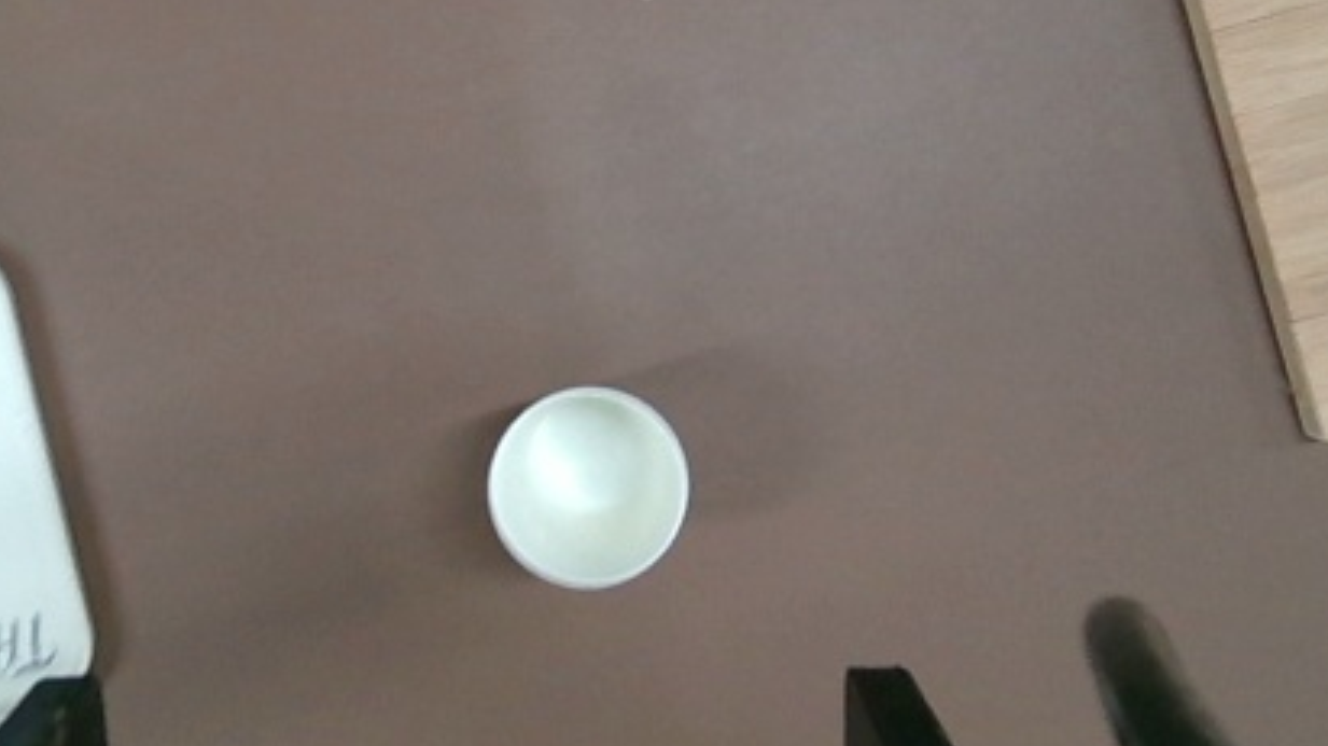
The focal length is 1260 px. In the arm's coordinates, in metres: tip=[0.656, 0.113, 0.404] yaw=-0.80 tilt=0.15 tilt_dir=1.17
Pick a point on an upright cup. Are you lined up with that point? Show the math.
Upright cup: pixel (589, 482)
Spot straight below the gripper: (570, 403)
Error right in the image: about 0.007 m
Error up in the image: about -0.032 m
Image right, in the arm's axes = (cos(yaw), sin(yaw)) = (cos(-0.80), sin(-0.80)) = (0.697, -0.717)
Image up, in the arm's axes = (-sin(yaw), cos(yaw)) = (0.717, 0.697)
Move = error right * image right + error up * image up = 0.007 * (0.697, -0.717) + (-0.032) * (0.717, 0.697) = (-0.018, -0.027) m
New position = tip + move = (0.656, 0.113) + (-0.018, -0.027) = (0.638, 0.086) m
Distance to move = sqrt((-0.018)^2 + (-0.027)^2) = 0.032 m
Lined up (within 0.02 m)? 0.032 >= 0.02, so no
